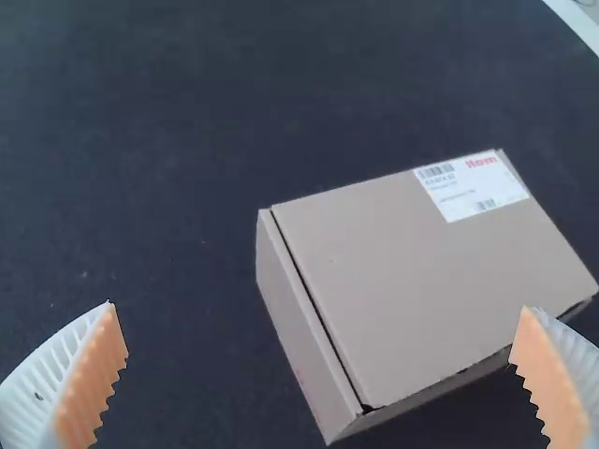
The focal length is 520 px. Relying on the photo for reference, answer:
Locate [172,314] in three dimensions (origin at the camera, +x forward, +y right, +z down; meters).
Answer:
(0.337, -0.103, 0.055)

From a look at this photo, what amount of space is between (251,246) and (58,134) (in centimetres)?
21.3

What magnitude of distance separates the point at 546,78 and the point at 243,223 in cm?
41.9

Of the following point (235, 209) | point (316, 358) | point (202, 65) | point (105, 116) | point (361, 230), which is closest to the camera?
point (316, 358)

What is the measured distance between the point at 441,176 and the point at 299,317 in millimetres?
125

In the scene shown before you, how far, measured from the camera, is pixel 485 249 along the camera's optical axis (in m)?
0.285

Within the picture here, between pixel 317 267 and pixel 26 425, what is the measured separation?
0.649ft

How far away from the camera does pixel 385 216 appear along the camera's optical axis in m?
0.289

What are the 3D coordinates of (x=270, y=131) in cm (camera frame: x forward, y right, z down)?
(43.5, -4.5, -8.8)

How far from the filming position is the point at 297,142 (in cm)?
43.3

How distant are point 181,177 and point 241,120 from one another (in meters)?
0.080

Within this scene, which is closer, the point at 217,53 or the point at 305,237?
the point at 305,237

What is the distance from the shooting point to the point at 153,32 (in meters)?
0.490

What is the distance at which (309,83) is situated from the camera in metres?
0.475

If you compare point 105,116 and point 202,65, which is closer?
point 105,116

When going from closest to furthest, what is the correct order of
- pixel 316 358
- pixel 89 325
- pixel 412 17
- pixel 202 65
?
pixel 89 325
pixel 316 358
pixel 202 65
pixel 412 17

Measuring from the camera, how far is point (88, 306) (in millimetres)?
328

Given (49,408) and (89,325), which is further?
(89,325)

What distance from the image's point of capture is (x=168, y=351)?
322mm

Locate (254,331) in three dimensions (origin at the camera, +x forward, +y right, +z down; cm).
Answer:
(34.0, -4.6, 6.6)

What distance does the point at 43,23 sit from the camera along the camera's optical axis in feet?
1.592

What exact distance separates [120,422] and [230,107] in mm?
285

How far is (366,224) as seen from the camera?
11.19 inches
